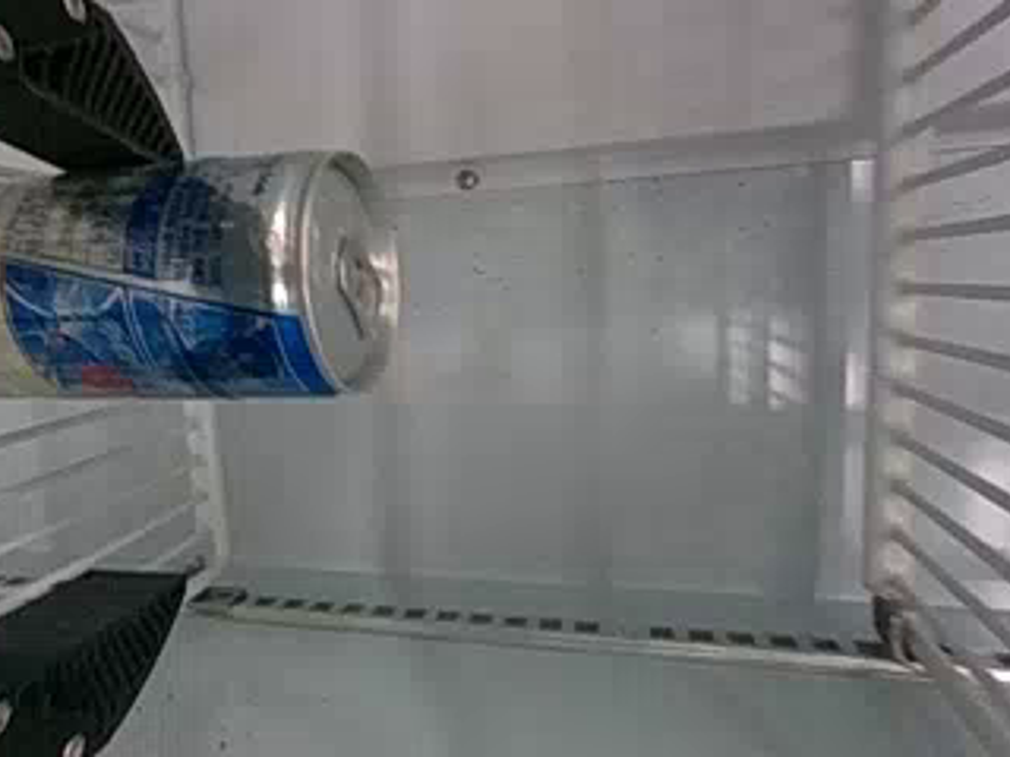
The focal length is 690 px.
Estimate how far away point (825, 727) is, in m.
0.211
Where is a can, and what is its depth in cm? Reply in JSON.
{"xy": [194, 279], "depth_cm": 12.9}
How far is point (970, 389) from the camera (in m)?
0.256
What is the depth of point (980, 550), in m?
0.185
